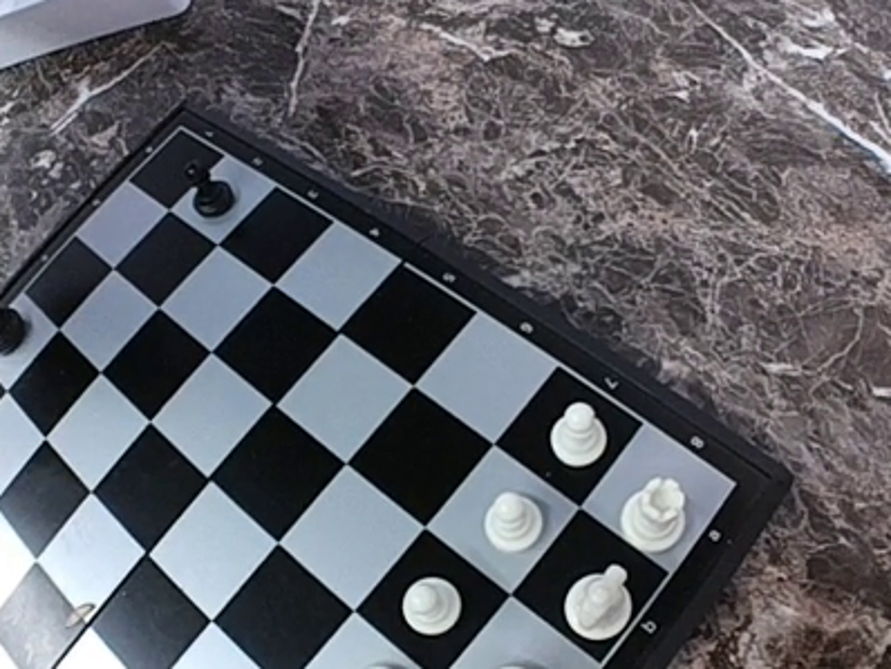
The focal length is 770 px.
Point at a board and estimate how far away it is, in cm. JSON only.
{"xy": [256, 421], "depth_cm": 24.2}
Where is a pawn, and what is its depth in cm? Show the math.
Location: (516, 520)
Edge pixels: (492, 543), (533, 502)
Span in the image = sqrt((533 - 492)**2 + (543 - 502)**2) = 58 px
Physical span ~ 1.6 cm
Distance = focal length * physical span / span in the image = 770 * 1.6 / 58 = 21.2 cm
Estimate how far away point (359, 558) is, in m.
0.219
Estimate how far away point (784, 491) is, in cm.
20.5
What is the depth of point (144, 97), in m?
0.338
